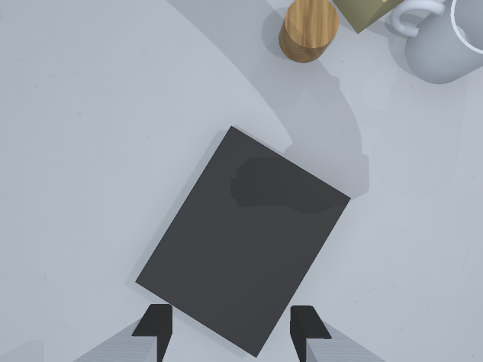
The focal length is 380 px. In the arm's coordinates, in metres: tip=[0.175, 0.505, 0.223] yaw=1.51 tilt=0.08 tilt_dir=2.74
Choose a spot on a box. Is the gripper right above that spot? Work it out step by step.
Box: pixel (243, 240)
Going straight down, the gripper lands at: (224, 247)
Gap right in the image ≈ 0.018 m
Gap up in the image ≈ 0.006 m
Image right, in the arm's axes = (cos(yaw), sin(yaw)) = (cos(1.51), sin(1.51)) = (0.061, 0.998)
Image up, in the arm's axes = (-sin(yaw), cos(yaw)) = (-0.998, 0.061)
Move = gap right * image right + gap up * image up = 0.018 * (0.061, 0.998) + 0.006 * (-0.998, 0.061) = (-0.005, 0.018) m
Goal = tip + move = (0.175, 0.505) + (-0.005, 0.018) = (0.170, 0.523) m
Distance to move = sqrt((-0.005)^2 + 0.018^2) = 0.019 m
Lined up (within 0.02 m)? 0.019 < 0.02, so yes
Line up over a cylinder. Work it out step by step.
Cylinder: pixel (308, 28)
Going straight down, the gripper lands at: (224, 247)
Gap right in the image ≈ 0.082 m
Gap up in the image ≈ 0.217 m
Image right, in the arm's axes = (cos(yaw), sin(yaw)) = (cos(1.51), sin(1.51)) = (0.061, 0.998)
Image up, in the arm's axes = (-sin(yaw), cos(yaw)) = (-0.998, 0.061)
Move = gap right * image right + gap up * image up = 0.082 * (0.061, 0.998) + 0.217 * (-0.998, 0.061) = (-0.212, 0.095) m
Goal = tip + move = (0.175, 0.505) + (-0.212, 0.095) = (-0.037, 0.600) m
Distance to move = sqrt((-0.212)^2 + 0.095^2) = 0.232 m
Lined up before the move (within 0.02 m)? 0.232 >= 0.02, so no
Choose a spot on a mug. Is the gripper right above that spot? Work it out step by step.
Mug: pixel (475, 23)
Going straight down, the gripper lands at: (224, 247)
Gap right in the image ≈ 0.260 m
Gap up in the image ≈ 0.231 m
Image right, in the arm's axes = (cos(yaw), sin(yaw)) = (cos(1.51), sin(1.51)) = (0.061, 0.998)
Image up, in the arm's axes = (-sin(yaw), cos(yaw)) = (-0.998, 0.061)
Move = gap right * image right + gap up * image up = 0.260 * (0.061, 0.998) + 0.231 * (-0.998, 0.061) = (-0.215, 0.274) m
Goal = tip + move = (0.175, 0.505) + (-0.215, 0.274) = (-0.040, 0.779) m
Distance to move = sqrt((-0.215)^2 + 0.274^2) = 0.348 m
Lined up (within 0.02 m)? 0.348 >= 0.02, so no
